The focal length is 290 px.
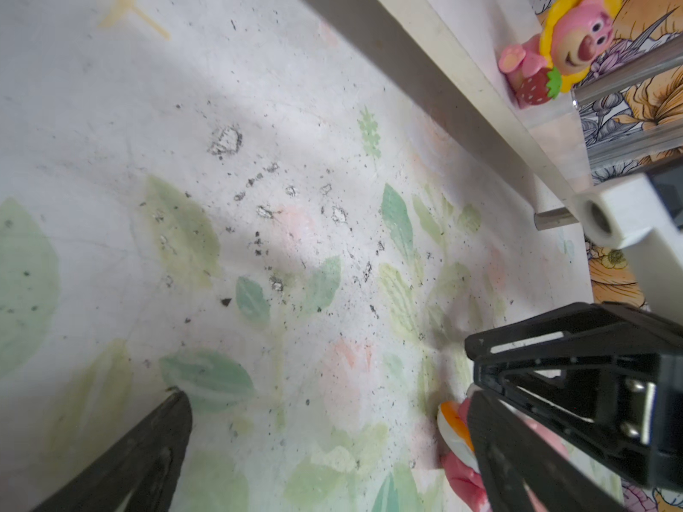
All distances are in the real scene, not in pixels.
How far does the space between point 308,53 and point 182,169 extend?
110mm

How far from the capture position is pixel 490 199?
0.324 m

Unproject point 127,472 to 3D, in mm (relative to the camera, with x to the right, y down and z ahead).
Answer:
(-50, 47, 67)

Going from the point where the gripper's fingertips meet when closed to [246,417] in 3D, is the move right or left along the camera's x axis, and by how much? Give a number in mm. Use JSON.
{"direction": "left", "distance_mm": 35}

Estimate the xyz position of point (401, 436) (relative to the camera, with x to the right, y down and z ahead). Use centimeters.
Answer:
(3.5, 10.0, 17.5)

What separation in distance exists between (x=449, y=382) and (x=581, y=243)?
0.591m

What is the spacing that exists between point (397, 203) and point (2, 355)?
0.197 m

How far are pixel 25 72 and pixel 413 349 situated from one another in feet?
0.710

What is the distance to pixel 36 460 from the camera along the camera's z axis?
0.078 metres

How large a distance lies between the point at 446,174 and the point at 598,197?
12.2cm

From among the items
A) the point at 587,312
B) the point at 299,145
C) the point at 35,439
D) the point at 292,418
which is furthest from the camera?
the point at 587,312

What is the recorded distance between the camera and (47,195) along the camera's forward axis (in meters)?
0.087

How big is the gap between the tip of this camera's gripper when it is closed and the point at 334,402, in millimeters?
55

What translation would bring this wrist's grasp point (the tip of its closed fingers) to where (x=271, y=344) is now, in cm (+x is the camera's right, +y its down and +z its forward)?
(-2.8, -1.1, 3.4)

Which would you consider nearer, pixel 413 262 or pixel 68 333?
pixel 68 333

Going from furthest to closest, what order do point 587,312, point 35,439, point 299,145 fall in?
point 587,312, point 299,145, point 35,439

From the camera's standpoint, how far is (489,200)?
0.324 meters

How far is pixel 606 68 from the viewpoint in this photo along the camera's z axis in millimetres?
562

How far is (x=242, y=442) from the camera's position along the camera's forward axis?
11.5 cm

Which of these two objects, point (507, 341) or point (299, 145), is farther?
point (507, 341)

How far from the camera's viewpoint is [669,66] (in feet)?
1.169

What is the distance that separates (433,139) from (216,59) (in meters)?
0.192

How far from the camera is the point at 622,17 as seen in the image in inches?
19.05

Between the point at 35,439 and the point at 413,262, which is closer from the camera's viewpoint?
the point at 35,439

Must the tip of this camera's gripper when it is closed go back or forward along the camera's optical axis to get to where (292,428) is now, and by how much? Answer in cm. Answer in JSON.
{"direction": "forward", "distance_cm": 3.5}

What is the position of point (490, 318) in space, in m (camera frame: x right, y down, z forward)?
(0.140, 0.055, 0.278)

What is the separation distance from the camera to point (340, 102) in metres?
0.183
